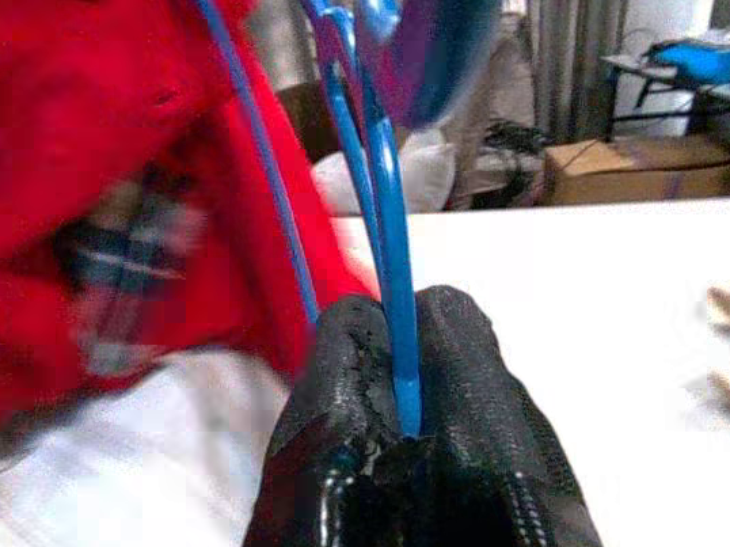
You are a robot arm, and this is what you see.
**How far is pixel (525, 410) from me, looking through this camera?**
68 millimeters

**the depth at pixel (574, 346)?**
435 millimeters

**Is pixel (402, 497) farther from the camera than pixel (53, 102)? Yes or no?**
no

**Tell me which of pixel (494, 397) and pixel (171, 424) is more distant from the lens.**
pixel (171, 424)

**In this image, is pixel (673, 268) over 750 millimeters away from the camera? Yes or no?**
no

